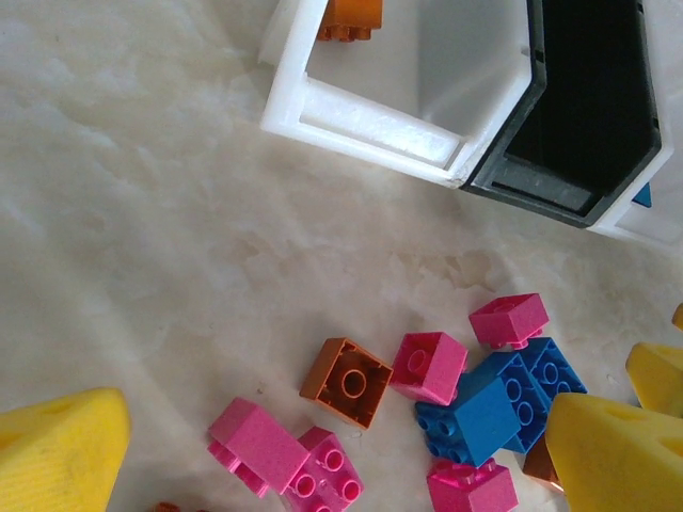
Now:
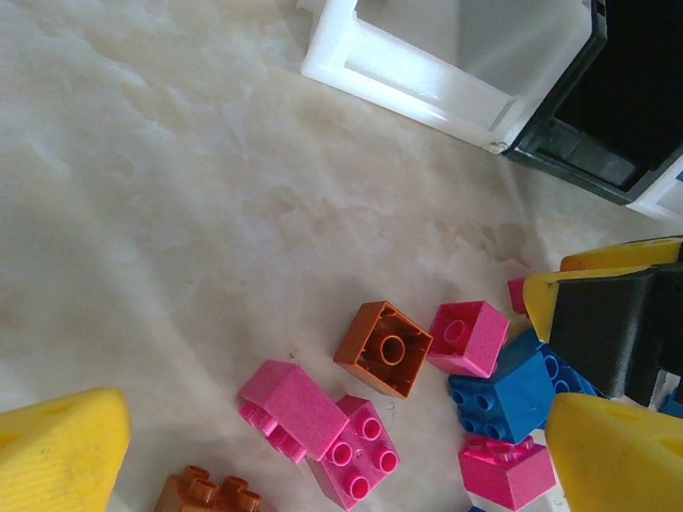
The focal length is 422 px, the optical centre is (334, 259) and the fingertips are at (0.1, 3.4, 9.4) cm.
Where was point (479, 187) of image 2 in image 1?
[442, 219]
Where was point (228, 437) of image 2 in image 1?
[199, 473]
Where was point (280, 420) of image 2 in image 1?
[242, 459]
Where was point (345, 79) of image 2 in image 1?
[301, 131]
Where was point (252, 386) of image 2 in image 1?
[220, 424]
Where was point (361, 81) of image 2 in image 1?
[317, 132]
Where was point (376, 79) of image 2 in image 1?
[331, 130]
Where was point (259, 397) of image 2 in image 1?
[225, 436]
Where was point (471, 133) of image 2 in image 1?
[427, 172]
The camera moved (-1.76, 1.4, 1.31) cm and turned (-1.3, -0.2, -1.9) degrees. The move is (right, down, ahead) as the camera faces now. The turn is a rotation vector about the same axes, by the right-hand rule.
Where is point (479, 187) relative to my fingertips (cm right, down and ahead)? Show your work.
Same point in image 1: (442, 219)
Lens distortion: small
Corrected for the turn = (442, 219) rotated by (1.3, 0.2, 1.9) degrees = (445, 213)
Disparity in x = 445 - 479 = -34 px
Pixels from centre = 445 - 334 = 111 px
Depth = (focal length * move right - pixels from centre * move ahead) / disparity = (422 * (-1.76) - 111 * 1.31) / (-34) = (-742.72 - 145.41) / (-34) = -888.13 / (-34) = 26.1 cm
Right of the camera = (x - centre x) * depth / focal length = (479 - 334) * 26.1 / 422 = 9.0 cm
Down from the camera = (y - centre y) * depth / focal length = (187 - 259) * 26.1 / 422 = -4.5 cm
From the fingertips = (right, down, depth) - fingertips = (9.0, -4.5, 26.1) - (0.1, 3.4, 9.4) = (8.9, -7.9, 16.7) cm
If I closed now, would that point be between the fingertips? no
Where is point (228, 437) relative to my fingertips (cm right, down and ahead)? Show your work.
Same point in image 1: (199, 473)
Lens distortion: small
Corrected for the turn = (199, 473) rotated by (1.3, 0.2, 1.9) degrees = (195, 456)
Disparity in x = 195 - 228 = -33 px
Pixels from centre = 195 - 334 = -139 px
Depth = (focal length * move right - pixels from centre * move ahead) / disparity = (422 * (-1.76) - (-139) * 1.31) / (-33) = (-742.72 - (-182.09)) / (-33) = -560.63 / (-33) = 17.0 cm
Right of the camera = (x - centre x) * depth / focal length = (228 - 334) * 17.0 / 422 = -4.3 cm
Down from the camera = (y - centre y) * depth / focal length = (437 - 259) * 17.0 / 422 = 7.2 cm
From the fingertips = (right, down, depth) - fingertips = (-4.3, 7.2, 17.0) - (0.1, 3.4, 9.4) = (-4.4, 3.8, 7.6) cm
If I closed now, would that point be between the fingertips? no
